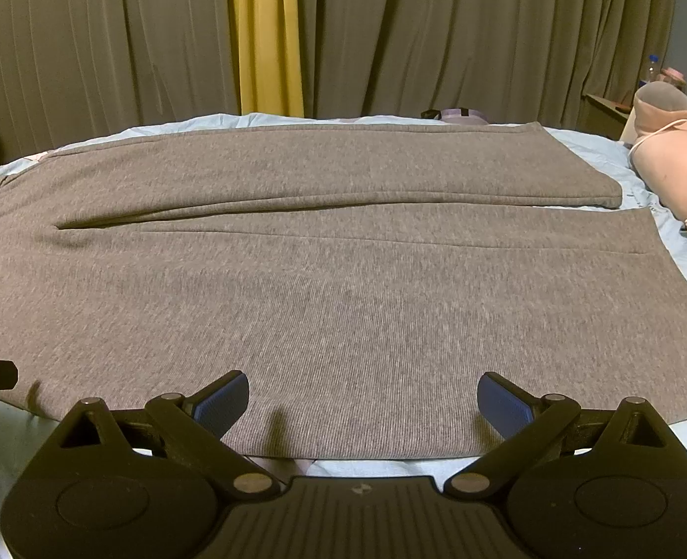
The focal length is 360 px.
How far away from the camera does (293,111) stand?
3.683ft

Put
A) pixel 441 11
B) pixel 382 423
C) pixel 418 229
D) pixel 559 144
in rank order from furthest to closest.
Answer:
pixel 441 11
pixel 559 144
pixel 418 229
pixel 382 423

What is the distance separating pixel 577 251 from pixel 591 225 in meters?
0.06

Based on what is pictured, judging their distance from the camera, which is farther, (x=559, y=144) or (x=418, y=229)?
(x=559, y=144)

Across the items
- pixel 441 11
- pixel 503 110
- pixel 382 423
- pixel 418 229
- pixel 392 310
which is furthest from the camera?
pixel 503 110

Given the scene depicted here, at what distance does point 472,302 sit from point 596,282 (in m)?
0.12

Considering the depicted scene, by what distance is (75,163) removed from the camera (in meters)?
0.44

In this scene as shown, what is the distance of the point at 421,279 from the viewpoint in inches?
9.75

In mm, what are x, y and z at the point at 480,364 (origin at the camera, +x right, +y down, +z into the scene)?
(78, 48, 197)

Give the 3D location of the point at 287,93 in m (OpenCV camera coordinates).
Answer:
(-0.187, -0.607, 1.094)

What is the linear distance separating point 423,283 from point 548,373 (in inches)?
3.98

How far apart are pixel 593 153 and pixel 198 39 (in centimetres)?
119.8

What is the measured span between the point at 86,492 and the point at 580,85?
152.4 centimetres

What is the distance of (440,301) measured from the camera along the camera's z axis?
23.3 cm

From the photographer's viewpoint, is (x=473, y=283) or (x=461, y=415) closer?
(x=461, y=415)

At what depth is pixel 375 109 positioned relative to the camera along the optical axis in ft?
3.87

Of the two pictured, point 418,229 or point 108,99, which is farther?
point 108,99

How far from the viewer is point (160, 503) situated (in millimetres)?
47

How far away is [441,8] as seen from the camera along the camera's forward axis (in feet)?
3.14

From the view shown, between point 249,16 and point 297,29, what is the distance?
0.17 m

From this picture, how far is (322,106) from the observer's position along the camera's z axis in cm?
117.8

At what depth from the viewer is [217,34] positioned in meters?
0.98

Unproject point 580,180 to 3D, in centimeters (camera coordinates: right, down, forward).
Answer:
(28.6, -12.3, 37.0)
